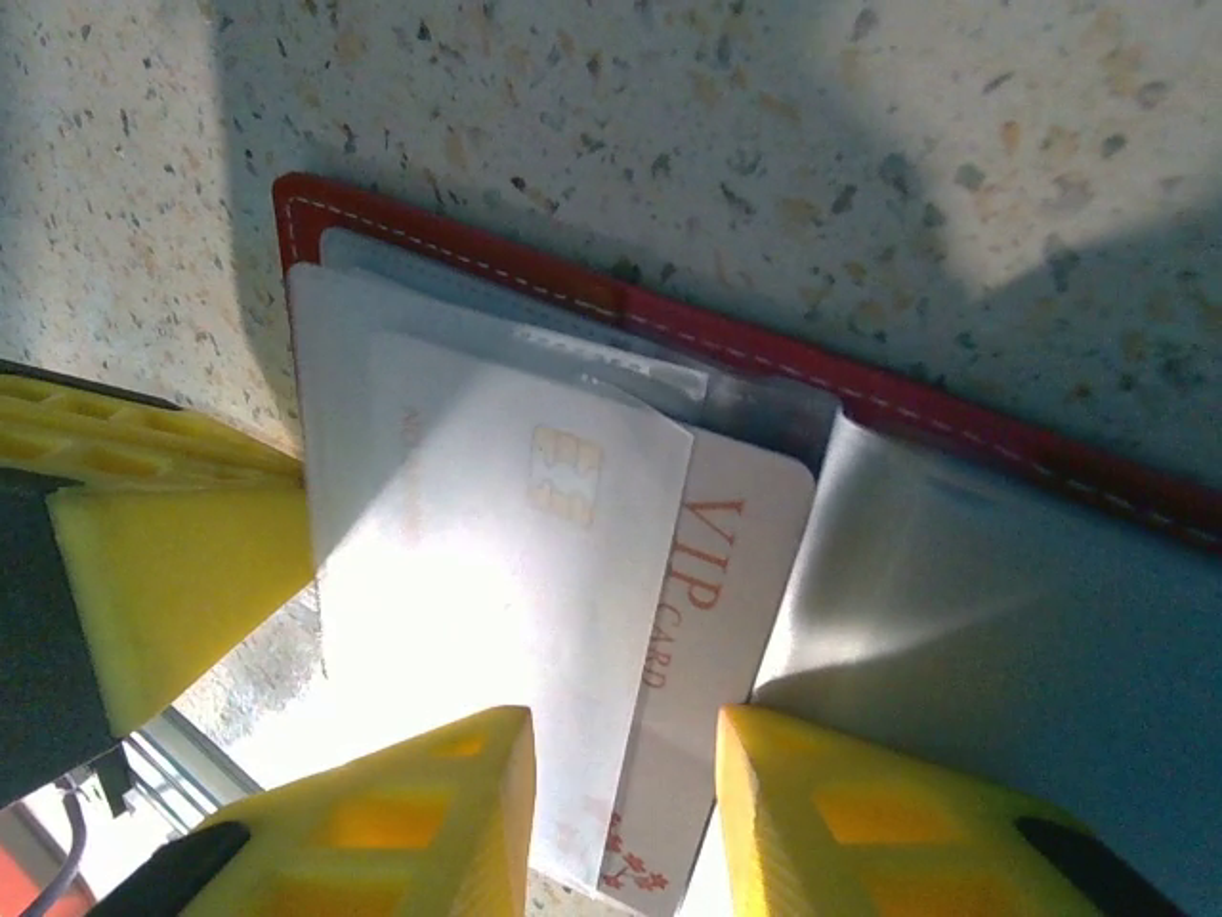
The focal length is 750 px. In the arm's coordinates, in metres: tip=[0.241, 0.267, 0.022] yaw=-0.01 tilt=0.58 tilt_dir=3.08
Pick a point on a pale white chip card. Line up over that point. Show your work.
Pale white chip card: at (497, 574)
Where the gripper would land: (652, 712)
Gap right in the image ≈ -0.023 m
Gap up in the image ≈ 0.015 m
Image right, in the arm's axes = (cos(yaw), sin(yaw)) = (cos(-0.01), sin(-0.01)) = (1.000, -0.010)
Image up, in the arm's axes = (-sin(yaw), cos(yaw)) = (0.010, 1.000)
Move = gap right × image right + gap up × image up = -0.023 × (1.000, -0.010) + 0.015 × (0.010, 1.000) = (-0.023, 0.015) m
Goal = tip + move = (0.241, 0.267) + (-0.023, 0.015) = (0.218, 0.282) m
Distance to move = √((-0.023)² + 0.015²) = 0.027 m
Lined up already (within 0.02 m)? 0.027 ≥ 0.02, so no
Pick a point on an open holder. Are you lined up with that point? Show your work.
Open holder: at (573, 287)
Where the gripper would land: (652, 712)
Gap right in the image ≈ -0.013 m
Gap up in the image ≈ 0.054 m
Image right, in the arm's axes = (cos(yaw), sin(yaw)) = (cos(-0.01), sin(-0.01)) = (1.000, -0.010)
Image up, in the arm's axes = (-sin(yaw), cos(yaw)) = (0.010, 1.000)
Move = gap right × image right + gap up × image up = -0.013 × (1.000, -0.010) + 0.054 × (0.010, 1.000) = (-0.012, 0.054) m
Goal = tip + move = (0.241, 0.267) + (-0.012, 0.054) = (0.229, 0.321) m
Distance to move = √((-0.012)² + 0.054²) = 0.055 m
Lined up (within 0.02 m)? 0.055 ≥ 0.02, so no
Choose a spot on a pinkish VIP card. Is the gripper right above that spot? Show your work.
Pinkish VIP card: at (736, 554)
Where the gripper would land: (652, 712)
Gap right in the image ≈ 0.011 m
Gap up in the image ≈ 0.028 m
Image right, in the arm's axes = (cos(yaw), sin(yaw)) = (cos(-0.01), sin(-0.01)) = (1.000, -0.010)
Image up, in the arm's axes = (-sin(yaw), cos(yaw)) = (0.010, 1.000)
Move = gap right × image right + gap up × image up = 0.011 × (1.000, -0.010) + 0.028 × (0.010, 1.000) = (0.011, 0.028) m
Goal = tip + move = (0.241, 0.267) + (0.011, 0.028) = (0.252, 0.295) m
Distance to move = √(0.011² + 0.028²) = 0.030 m
Lined up (within 0.02 m)? 0.030 ≥ 0.02, so no
